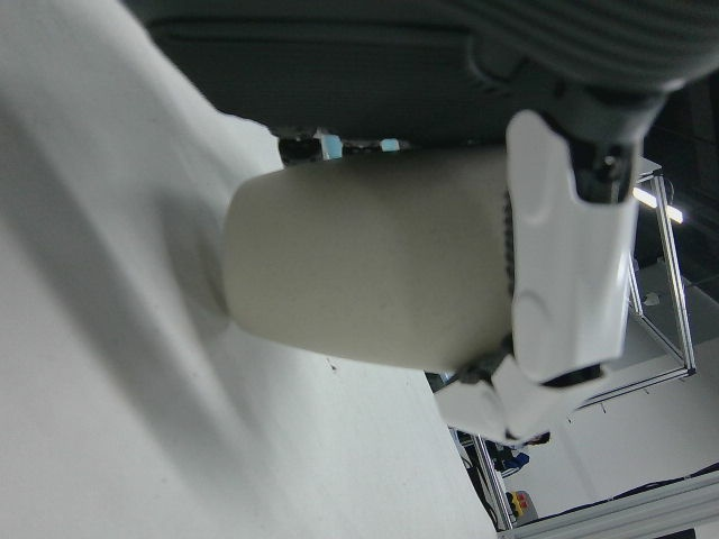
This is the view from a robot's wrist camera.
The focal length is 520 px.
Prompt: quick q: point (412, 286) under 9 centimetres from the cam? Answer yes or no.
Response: no

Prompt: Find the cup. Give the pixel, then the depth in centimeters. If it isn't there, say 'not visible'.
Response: (360, 271), 12.4 centimetres

